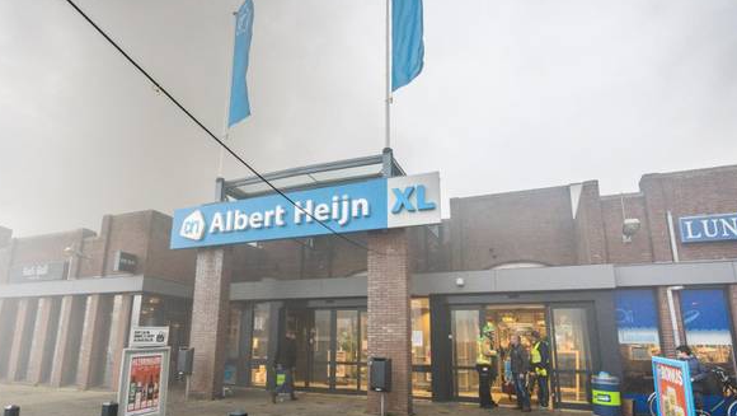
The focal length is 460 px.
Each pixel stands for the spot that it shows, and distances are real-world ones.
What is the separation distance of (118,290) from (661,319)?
18.1 meters

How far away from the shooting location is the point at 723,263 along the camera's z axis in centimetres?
1282

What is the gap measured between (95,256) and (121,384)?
1378 centimetres

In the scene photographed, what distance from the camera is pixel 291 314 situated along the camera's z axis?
665 inches

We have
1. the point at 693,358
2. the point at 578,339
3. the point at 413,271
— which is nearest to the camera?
the point at 693,358

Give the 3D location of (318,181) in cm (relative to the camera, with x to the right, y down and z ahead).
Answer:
(-163, -85, 1442)

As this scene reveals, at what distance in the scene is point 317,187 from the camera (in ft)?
48.1

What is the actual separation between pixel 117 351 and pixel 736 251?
20311 millimetres

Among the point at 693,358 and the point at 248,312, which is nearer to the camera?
the point at 693,358

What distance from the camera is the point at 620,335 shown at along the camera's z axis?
44.0 feet

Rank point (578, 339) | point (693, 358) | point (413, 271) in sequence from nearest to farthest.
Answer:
point (693, 358)
point (578, 339)
point (413, 271)

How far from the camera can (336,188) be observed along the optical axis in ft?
42.8

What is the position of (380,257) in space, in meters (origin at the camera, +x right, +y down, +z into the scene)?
(0.28, 1.33, 12.50)

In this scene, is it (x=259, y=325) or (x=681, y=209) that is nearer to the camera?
(x=681, y=209)

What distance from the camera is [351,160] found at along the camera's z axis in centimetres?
1315

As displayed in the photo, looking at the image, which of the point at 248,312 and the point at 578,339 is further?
the point at 248,312

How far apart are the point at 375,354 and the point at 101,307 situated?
489 inches

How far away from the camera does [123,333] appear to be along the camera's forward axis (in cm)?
1671

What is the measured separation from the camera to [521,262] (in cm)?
1681

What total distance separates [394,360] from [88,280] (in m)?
13.8

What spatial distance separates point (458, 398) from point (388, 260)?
4.98 meters

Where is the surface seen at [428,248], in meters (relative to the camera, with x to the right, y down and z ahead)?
(2.18, 1.51, 17.43)

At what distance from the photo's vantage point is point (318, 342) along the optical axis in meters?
16.3
